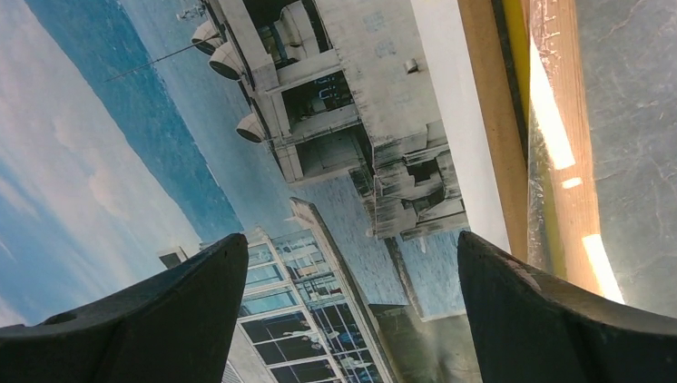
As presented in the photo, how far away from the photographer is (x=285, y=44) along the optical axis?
0.458ft

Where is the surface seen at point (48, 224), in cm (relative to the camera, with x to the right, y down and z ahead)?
(-13.5, 1.5, 18.7)

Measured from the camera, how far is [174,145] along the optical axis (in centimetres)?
16.2

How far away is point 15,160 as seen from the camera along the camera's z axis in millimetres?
173

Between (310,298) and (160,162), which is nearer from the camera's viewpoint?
(160,162)

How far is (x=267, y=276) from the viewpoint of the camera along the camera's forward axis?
0.188 meters

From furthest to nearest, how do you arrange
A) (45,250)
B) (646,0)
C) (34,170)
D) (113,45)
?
(45,250) > (34,170) > (113,45) > (646,0)

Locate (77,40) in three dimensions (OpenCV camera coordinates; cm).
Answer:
(-9.6, -5.6, 14.7)

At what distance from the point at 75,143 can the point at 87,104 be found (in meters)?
0.019

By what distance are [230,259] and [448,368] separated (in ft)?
0.459

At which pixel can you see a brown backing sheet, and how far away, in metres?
[486, 106], 0.141 metres

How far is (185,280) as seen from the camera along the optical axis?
9.8cm

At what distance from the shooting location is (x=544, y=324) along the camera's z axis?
0.257 ft

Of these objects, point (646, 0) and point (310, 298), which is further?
point (310, 298)

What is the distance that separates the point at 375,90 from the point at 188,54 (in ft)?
0.228

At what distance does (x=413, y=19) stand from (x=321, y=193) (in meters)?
0.075

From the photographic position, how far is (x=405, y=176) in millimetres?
158

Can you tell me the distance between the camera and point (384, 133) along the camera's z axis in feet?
0.494
